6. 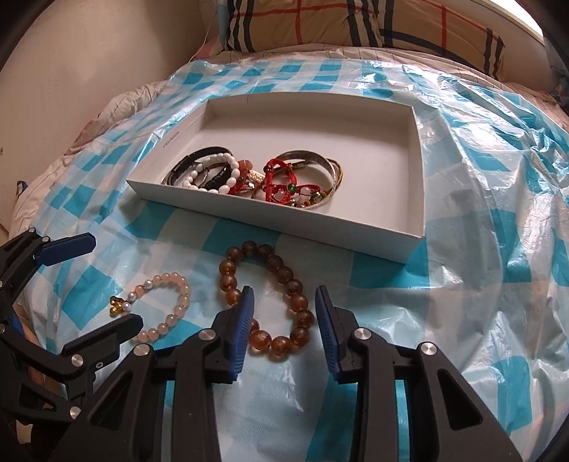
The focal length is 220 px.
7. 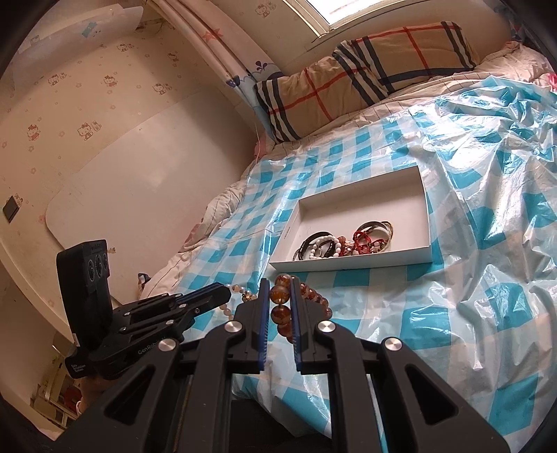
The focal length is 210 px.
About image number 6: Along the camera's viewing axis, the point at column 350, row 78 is 383 millimeters out.
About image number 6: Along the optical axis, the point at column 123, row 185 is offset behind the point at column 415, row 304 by 136 millimeters.
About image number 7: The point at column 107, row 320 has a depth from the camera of 132 millimeters.
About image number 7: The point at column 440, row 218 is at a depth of 247 millimeters.
